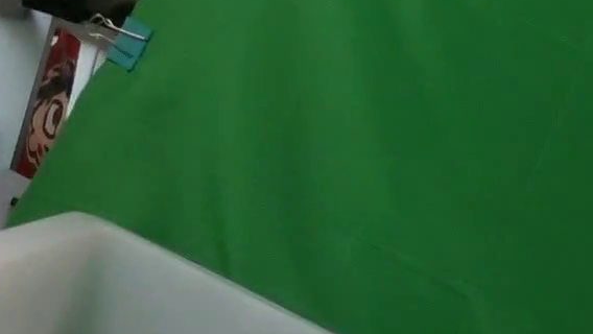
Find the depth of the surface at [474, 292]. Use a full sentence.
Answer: The distance between the camera and the surface at [474, 292] comes out to 66.4 centimeters.
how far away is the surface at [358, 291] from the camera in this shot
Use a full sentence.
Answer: The estimated depth of the surface at [358, 291] from the camera is 66.7 centimeters.
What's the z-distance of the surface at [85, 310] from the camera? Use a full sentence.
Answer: Relative to the camera, the surface at [85, 310] sits at a depth of 62.9 centimeters.
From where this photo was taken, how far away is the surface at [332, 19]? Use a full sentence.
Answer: In this image, the depth of the surface at [332, 19] is roughly 67.3 centimeters.
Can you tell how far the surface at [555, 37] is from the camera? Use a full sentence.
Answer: The surface at [555, 37] has a depth from the camera of 65.9 centimeters.
